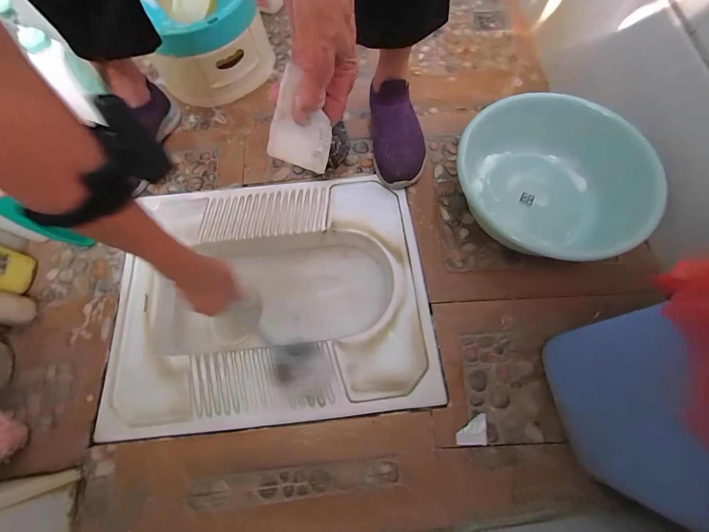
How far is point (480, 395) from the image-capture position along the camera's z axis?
0.44 m

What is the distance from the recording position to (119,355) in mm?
487

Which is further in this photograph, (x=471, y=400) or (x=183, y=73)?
(x=183, y=73)

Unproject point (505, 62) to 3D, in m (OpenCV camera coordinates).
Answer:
(0.384, -0.520, 0.771)

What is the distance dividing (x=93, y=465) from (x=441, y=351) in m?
0.52

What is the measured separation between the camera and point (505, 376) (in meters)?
0.45

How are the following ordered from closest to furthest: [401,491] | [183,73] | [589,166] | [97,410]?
[401,491]
[97,410]
[589,166]
[183,73]

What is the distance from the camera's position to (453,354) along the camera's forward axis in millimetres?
462

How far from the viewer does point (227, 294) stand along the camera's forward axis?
0.41m

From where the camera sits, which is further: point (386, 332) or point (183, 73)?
point (183, 73)

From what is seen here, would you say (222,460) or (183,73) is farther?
(183,73)

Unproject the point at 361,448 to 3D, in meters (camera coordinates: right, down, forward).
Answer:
(0.010, 0.257, 0.426)

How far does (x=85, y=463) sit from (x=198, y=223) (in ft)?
1.28

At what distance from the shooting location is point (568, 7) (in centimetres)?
67.8

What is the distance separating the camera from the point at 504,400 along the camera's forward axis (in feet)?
1.43

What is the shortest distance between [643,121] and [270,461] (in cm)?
82.5

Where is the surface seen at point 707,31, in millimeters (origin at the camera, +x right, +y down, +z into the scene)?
(492, -328, 422)

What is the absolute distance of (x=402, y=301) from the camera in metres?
0.50

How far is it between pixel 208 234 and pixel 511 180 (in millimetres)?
574

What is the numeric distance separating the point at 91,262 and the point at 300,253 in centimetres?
37.2

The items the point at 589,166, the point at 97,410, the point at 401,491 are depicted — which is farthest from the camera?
the point at 589,166

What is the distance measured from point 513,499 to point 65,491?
589 mm

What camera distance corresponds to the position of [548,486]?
0.40 metres
